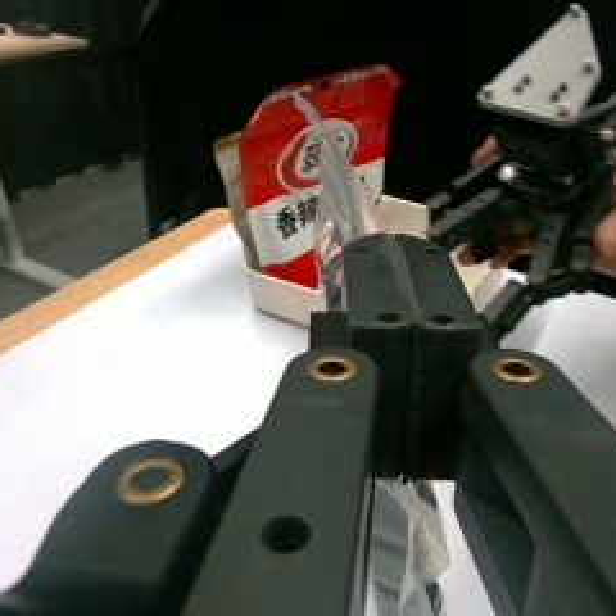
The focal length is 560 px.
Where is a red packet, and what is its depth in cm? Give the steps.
Position in the image: (352, 96)
Edge pixels: (292, 281), (325, 78)
Size in the image = √((325 − 292)² + (281 − 78)²) = 206 px
True size ≈ 17.8 cm
Depth = focal length × true size ÷ size in the image = 560 × 17.8 ÷ 206 = 48.4 cm
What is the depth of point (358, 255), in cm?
11.7
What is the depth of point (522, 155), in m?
0.316
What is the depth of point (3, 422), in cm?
41.3
